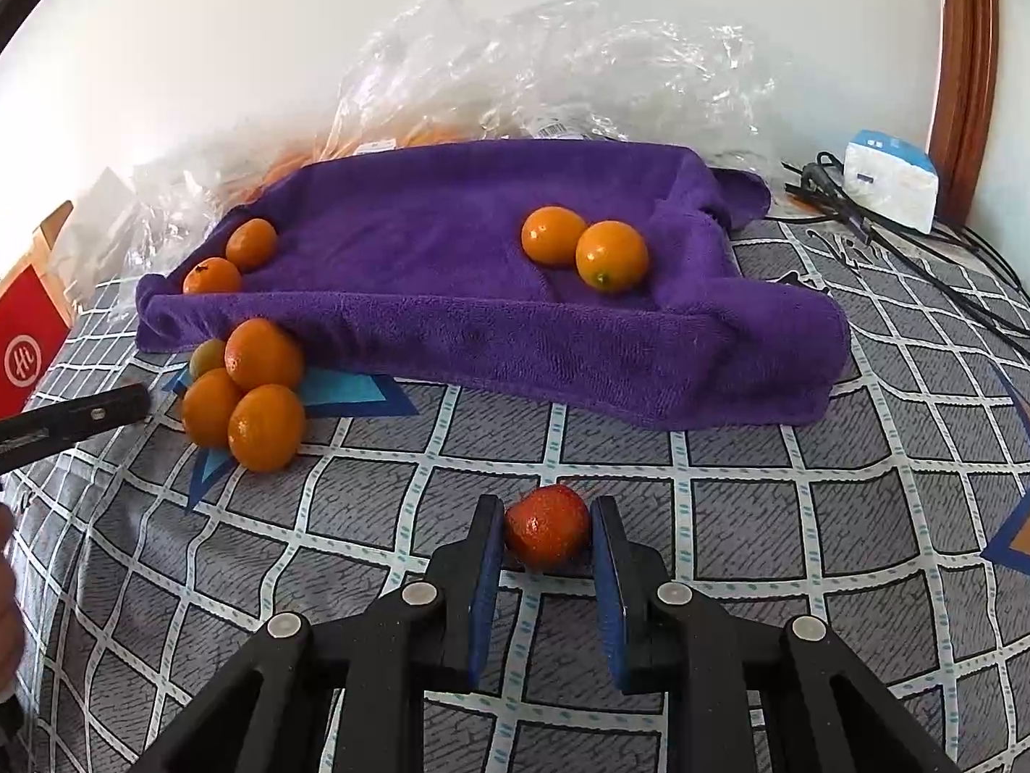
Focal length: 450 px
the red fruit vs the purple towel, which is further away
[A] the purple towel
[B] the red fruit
A
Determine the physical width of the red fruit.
0.9 inches
